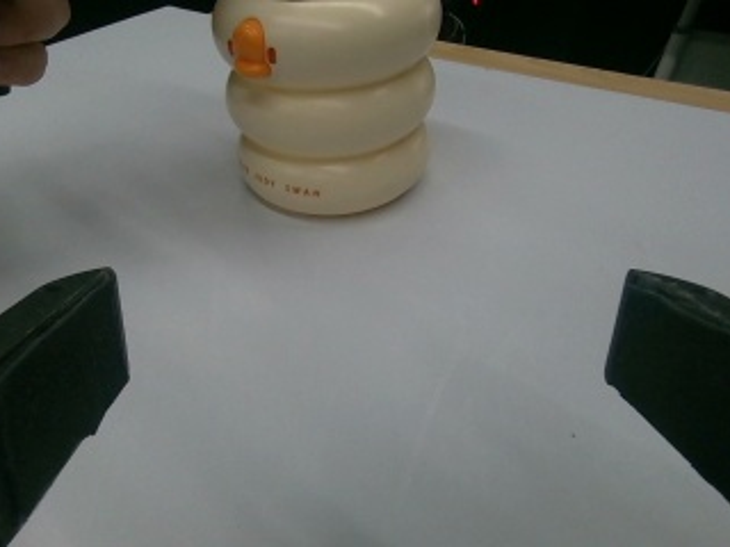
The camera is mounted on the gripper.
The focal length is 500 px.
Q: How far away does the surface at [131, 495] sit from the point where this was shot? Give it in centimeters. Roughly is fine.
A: That's 15 centimeters.
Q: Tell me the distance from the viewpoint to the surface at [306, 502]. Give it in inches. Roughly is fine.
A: I'd say 6 inches.
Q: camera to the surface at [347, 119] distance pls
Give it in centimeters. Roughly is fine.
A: Around 21 centimeters.
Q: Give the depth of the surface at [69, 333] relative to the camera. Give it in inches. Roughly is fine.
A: 3 inches or so.
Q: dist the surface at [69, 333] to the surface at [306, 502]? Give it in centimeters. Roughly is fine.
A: Straight line: 10 centimeters.
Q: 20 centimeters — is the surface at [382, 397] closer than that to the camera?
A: yes
